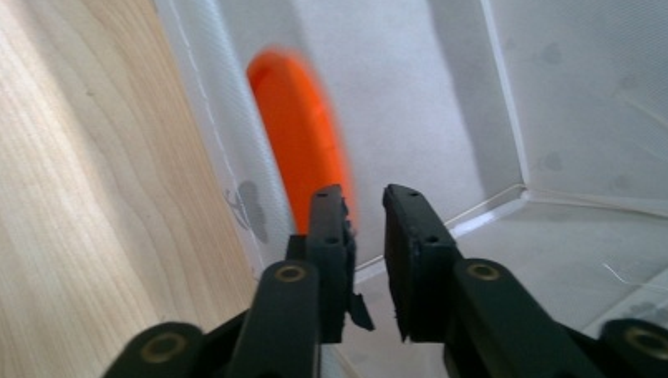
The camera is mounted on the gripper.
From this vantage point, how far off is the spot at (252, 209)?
Around 4 inches.

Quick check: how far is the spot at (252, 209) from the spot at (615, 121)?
Around 12 inches.

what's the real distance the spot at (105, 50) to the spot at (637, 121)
Around 15 inches.

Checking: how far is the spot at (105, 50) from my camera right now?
Around 10 inches.

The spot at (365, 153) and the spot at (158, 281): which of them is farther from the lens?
The spot at (365, 153).

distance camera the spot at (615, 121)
Around 11 inches.

